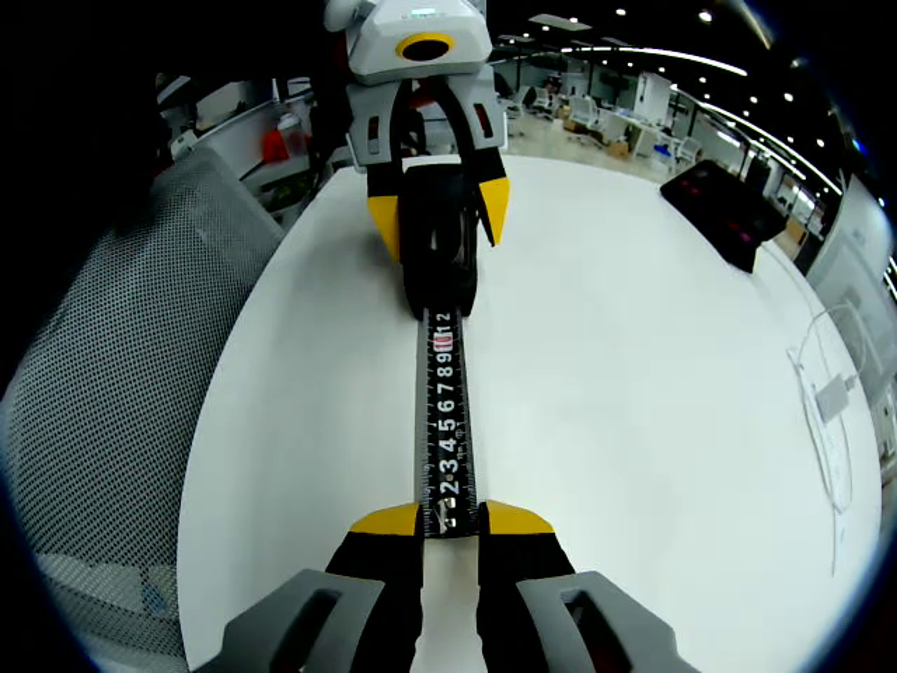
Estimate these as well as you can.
Is the breadth of the tape measure smaller than 10 millimeters? Answer yes or no.
No.
Find the distance between the tape measure and the camera. Reply in plain English.
The distance between the lens and the tape measure is 117 millimeters.
